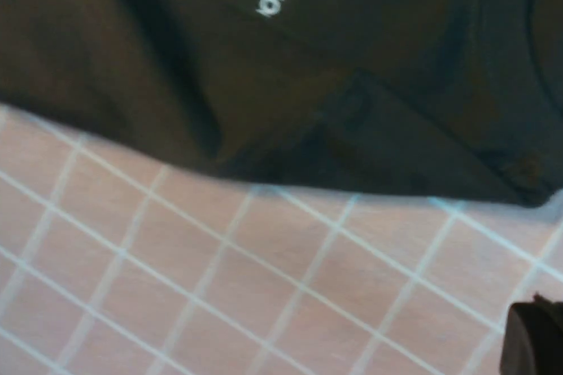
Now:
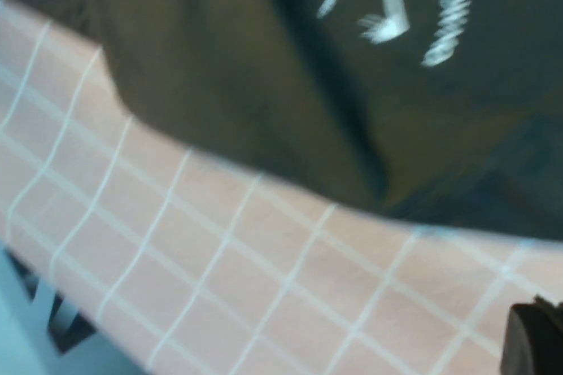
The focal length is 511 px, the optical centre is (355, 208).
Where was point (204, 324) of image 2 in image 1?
[30, 304]
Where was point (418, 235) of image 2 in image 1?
[253, 195]
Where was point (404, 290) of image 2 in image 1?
[242, 252]
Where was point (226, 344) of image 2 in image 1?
[56, 323]
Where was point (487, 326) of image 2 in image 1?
[323, 281]
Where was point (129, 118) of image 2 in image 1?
out of view
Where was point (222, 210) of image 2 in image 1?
[43, 178]
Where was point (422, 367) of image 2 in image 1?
[263, 328]
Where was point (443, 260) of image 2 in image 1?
[279, 219]
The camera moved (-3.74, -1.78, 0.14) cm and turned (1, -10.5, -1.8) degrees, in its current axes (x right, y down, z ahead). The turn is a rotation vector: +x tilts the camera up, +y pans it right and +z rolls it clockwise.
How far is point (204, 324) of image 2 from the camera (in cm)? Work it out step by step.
Same point in image 1: (30, 304)
Lens distortion: small
Without the rotation = (30, 304) rotated by (-1, 10.5, 1.8) degrees = (146, 296)
Shift in x = 146 - 204 = -58 px
Pixels from centre = 146 - 355 = -209 px
Depth = (focal length · move right - pixels from centre · move ahead) / shift = (511 · (-3.74) - (-209) · 0.14) / (-58) = (-1911.14 - (-29.26)) / (-58) = -1881.88 / (-58) = 32.4 cm
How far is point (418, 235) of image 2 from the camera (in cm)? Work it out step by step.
Same point in image 1: (253, 195)
Lens distortion: small
Without the rotation = (253, 195) rotated by (-1, 10.5, 1.8) degrees = (348, 202)
Shift in x = 348 - 418 = -70 px
Pixels from centre = 348 - 355 = -7 px
Depth = (focal length · move right - pixels from centre · move ahead) / shift = (511 · (-3.74) - (-7) · 0.14) / (-70) = (-1911.14 - (-0.98)) / (-70) = -1910.16 / (-70) = 27.3 cm
